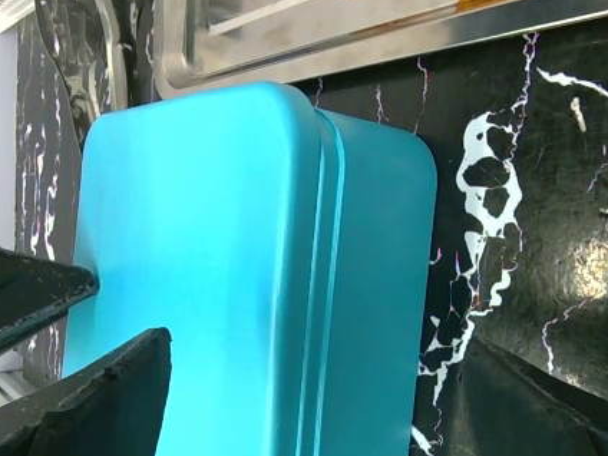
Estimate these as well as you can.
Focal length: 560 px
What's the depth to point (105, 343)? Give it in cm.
I'd estimate 27.0 centimeters.
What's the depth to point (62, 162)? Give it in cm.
I'd estimate 49.4 centimeters.
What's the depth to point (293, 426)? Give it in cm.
I'd estimate 17.7 centimeters.
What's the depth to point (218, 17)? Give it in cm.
I'd estimate 32.4 centimeters.
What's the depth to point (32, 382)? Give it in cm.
I'd estimate 55.7 centimeters.
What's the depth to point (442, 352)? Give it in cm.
I'd estimate 20.9 centimeters.
